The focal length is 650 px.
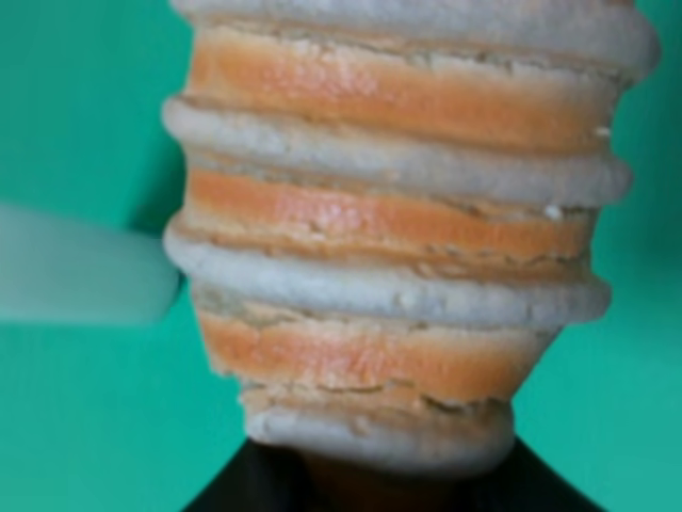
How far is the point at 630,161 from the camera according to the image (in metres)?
0.286

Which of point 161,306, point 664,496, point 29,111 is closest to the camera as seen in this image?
point 664,496

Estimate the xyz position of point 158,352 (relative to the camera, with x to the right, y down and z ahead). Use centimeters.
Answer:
(-9.9, 5.4, 35.4)

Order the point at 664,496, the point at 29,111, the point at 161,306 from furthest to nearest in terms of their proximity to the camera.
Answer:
the point at 29,111 > the point at 161,306 > the point at 664,496

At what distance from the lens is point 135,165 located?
0.364 meters

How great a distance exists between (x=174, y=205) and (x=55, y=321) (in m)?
0.089

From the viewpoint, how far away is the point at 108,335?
36.6cm

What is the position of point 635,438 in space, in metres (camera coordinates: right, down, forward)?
(0.125, 0.079, 0.276)

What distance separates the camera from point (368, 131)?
0.073 m

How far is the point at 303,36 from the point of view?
72mm

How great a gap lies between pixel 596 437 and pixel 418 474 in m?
0.232

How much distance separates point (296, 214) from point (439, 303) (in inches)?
0.77

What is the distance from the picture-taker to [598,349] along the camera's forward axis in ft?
0.930

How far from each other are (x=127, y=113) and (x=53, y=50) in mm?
68

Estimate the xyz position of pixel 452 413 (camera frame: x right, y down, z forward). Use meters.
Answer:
(0.014, 0.020, 0.080)

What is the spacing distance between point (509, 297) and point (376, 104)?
0.027 m

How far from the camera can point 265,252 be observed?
0.077 m

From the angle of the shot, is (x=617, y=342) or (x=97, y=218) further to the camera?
(x=97, y=218)

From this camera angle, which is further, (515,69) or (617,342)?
(617,342)

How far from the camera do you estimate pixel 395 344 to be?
0.253 ft

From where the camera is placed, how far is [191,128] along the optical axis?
0.259 ft

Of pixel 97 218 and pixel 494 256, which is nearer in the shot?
pixel 494 256

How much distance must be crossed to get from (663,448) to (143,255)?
0.835 ft
